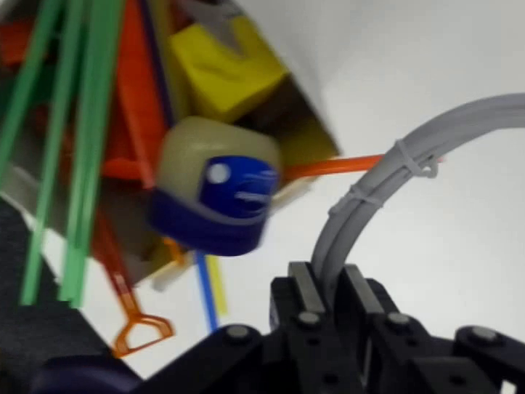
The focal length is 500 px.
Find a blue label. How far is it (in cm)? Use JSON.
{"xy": [238, 177], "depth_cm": 25.8}
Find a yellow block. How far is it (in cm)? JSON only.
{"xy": [235, 79], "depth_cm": 27.0}
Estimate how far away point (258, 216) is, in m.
0.278
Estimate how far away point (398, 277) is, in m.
0.473
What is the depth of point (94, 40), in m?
0.247
